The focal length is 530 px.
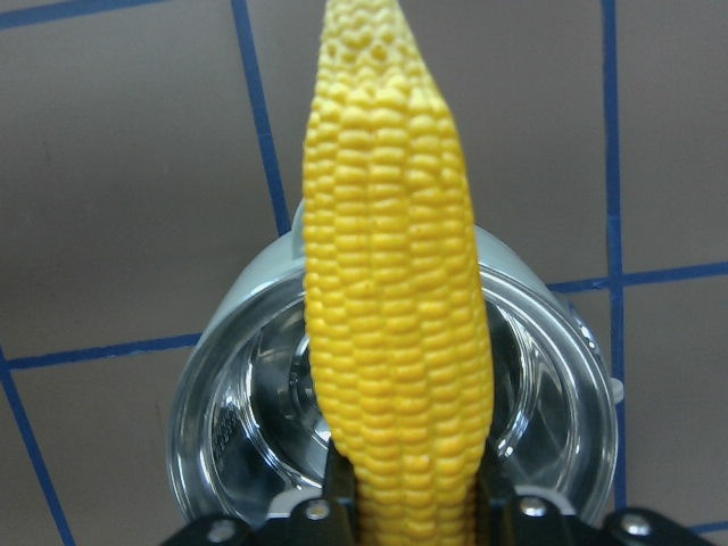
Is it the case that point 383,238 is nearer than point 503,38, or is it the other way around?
point 383,238

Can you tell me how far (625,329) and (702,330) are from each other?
0.060 meters

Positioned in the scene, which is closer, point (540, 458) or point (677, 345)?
point (540, 458)

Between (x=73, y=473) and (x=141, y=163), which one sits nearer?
(x=141, y=163)

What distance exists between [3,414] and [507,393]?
1.290 ft

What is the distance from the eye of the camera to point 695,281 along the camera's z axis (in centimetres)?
39.4

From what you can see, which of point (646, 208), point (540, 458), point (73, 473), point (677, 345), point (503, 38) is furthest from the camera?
point (73, 473)

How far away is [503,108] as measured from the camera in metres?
0.360

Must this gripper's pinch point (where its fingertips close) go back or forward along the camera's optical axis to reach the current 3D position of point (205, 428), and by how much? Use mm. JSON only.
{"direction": "forward", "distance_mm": 126}

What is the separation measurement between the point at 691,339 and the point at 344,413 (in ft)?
1.235

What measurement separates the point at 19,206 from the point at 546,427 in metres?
0.389

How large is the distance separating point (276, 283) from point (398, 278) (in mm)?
144

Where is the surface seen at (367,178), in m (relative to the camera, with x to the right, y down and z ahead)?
(0.000, -0.021, 0.120)

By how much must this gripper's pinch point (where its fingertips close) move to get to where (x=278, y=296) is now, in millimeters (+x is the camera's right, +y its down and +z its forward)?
(-56, -47, 97)

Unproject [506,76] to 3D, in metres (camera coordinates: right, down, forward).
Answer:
(0.093, -0.132, 0.355)

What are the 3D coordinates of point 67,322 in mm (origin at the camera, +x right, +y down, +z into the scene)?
(-229, 38, 400)

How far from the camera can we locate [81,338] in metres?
0.403

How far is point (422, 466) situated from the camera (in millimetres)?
126

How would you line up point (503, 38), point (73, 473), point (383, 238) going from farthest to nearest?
point (73, 473) → point (503, 38) → point (383, 238)

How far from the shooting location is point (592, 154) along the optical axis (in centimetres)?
36.9

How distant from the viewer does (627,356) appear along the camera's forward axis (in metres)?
0.409

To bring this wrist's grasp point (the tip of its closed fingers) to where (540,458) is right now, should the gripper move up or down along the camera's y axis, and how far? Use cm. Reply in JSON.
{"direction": "down", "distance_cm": 5.6}

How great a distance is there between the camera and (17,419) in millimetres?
421

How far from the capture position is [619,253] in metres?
0.388

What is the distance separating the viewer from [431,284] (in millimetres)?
121

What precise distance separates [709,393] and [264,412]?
0.348 metres

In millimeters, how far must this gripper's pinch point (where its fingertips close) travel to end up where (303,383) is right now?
210
